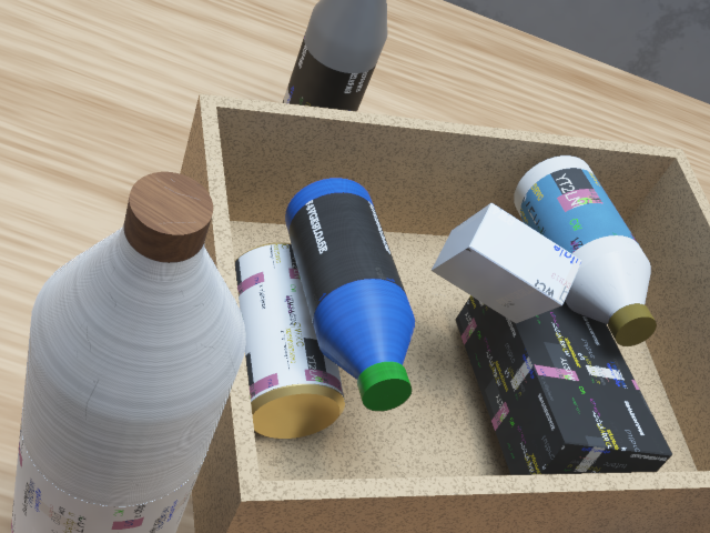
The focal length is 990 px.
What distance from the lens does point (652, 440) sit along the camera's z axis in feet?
2.127

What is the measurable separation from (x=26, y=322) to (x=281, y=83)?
34.3 cm

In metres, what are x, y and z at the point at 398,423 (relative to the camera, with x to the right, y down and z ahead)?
(0.031, 0.111, 0.701)

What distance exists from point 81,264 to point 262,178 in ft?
1.186

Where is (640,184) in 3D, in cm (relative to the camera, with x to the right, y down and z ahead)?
(23.9, -6.8, 82.2)

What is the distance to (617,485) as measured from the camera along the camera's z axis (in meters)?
0.577

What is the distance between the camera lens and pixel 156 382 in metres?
0.381

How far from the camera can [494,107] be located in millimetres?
971

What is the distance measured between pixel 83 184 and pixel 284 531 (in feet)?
1.121

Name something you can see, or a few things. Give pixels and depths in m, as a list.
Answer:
- bottle [128,372]: 0.377 m
- box [560,393]: 0.647 m

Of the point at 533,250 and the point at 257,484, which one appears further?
the point at 533,250

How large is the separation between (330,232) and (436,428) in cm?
17.6

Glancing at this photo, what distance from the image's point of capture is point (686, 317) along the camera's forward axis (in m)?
0.779

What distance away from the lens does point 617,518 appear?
612mm

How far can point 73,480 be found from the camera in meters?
0.429

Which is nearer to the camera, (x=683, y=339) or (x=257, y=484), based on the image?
(x=257, y=484)

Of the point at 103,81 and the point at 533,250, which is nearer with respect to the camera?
the point at 533,250

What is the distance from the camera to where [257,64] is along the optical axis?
2.965 ft
